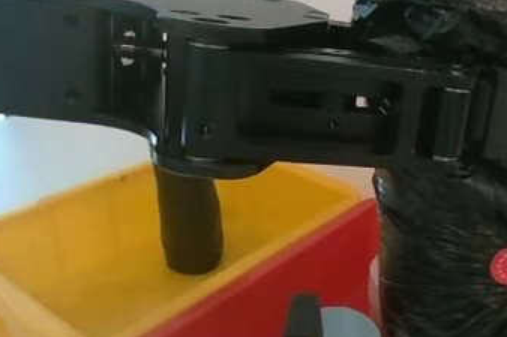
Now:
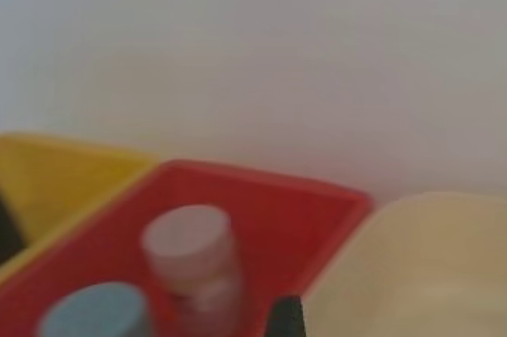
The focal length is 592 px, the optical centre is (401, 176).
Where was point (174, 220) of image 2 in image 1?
hidden
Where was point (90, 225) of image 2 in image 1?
[306, 244]
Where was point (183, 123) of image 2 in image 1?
hidden
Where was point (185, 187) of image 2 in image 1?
hidden
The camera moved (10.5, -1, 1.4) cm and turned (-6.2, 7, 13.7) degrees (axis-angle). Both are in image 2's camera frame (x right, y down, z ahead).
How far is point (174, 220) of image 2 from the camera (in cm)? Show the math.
Match in image 1: hidden, so can't triangulate
Depth ≈ 36.7 cm
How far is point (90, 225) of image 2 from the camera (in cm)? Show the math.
Match in image 1: (306, 244)
Lens distortion: small
Without the rotation = (306, 244) rotated by (6.2, -7, -13.7) degrees = (243, 211)
Disparity in x = 243 - 90 = 153 px
Pixels from centre = 243 - 401 = -158 px
Depth = (focal length * move right - pixels from centre * move ahead) / disparity = (592 * 10.5 - (-158) * 1.4) / 153 = (6216 - (-221.2)) / 153 = 6437.2 / 153 = 42.1 cm
